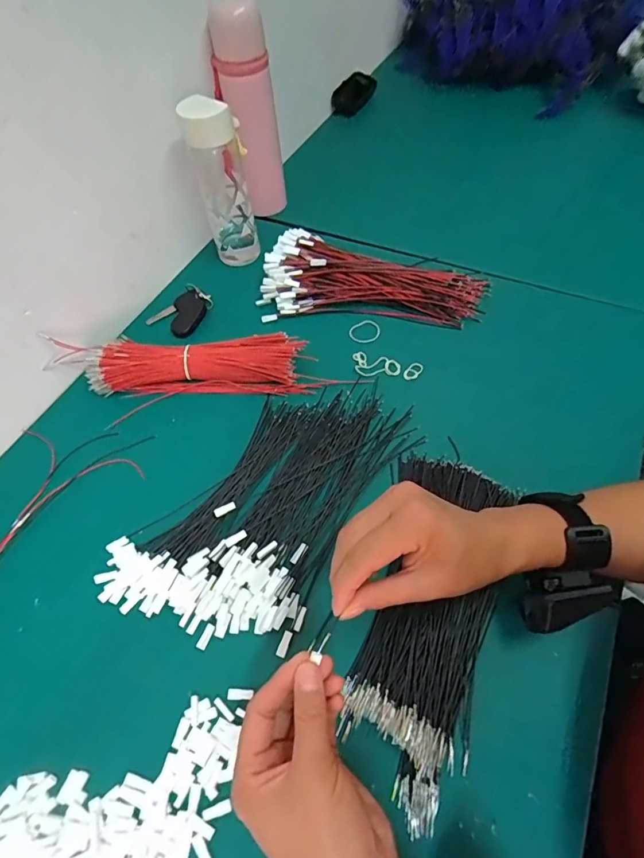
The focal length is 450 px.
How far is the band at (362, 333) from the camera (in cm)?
55.2
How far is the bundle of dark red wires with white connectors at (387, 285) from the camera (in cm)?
57.5
